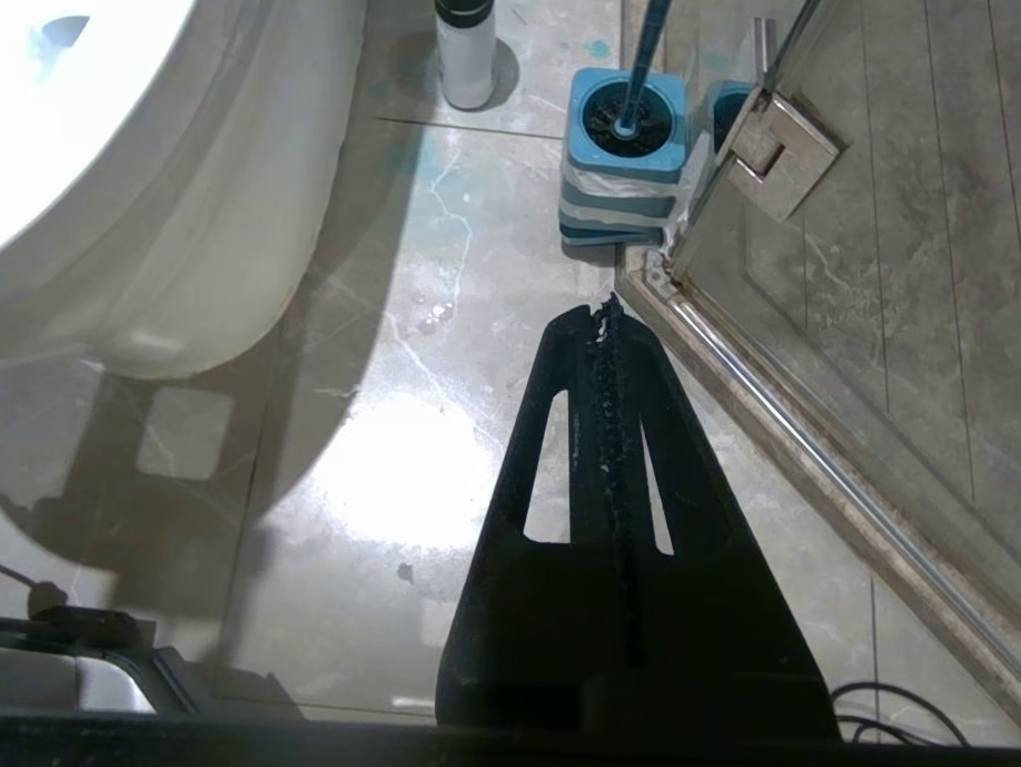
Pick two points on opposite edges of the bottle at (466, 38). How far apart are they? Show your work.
Actual size ~ 5.9 cm
Endpoints: (437, 38), (496, 38)
Apparent size = 496 - 437 = 59 px
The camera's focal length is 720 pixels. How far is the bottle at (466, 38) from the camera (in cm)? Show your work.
Depth = focal length * actual size / apparent size = 720 * 5.9 / 59 = 72.0 cm
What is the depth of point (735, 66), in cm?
49.2
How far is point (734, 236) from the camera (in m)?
0.580
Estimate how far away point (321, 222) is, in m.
0.751
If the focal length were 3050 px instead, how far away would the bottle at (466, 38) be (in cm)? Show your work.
Depth = focal length * actual size / apparent size = 3050 * 5.9 / 59 = 305.0 cm
